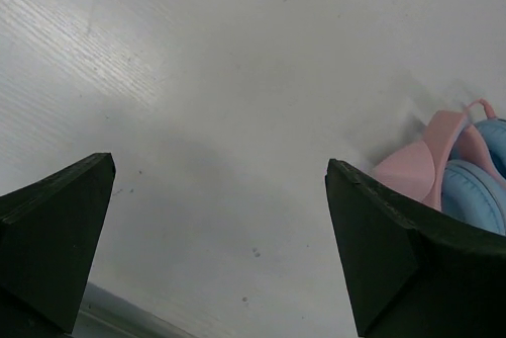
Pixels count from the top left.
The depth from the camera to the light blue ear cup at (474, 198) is 30.7 cm.
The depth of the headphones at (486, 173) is 31.7 cm.
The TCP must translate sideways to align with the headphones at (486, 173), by 20.9 cm right.
